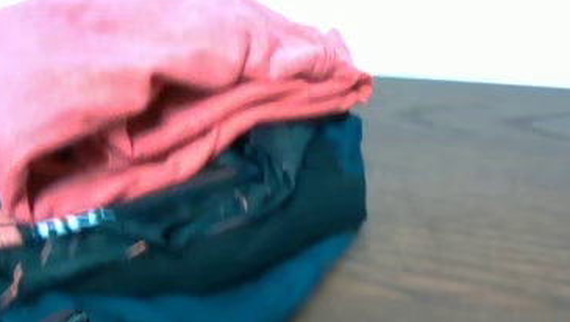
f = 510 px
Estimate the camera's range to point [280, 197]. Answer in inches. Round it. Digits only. 10
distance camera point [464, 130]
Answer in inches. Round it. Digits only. 19
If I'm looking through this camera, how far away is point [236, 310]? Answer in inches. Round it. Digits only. 10
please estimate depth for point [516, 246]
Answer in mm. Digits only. 353
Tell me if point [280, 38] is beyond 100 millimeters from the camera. Yes.
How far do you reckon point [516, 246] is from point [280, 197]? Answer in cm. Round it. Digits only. 20
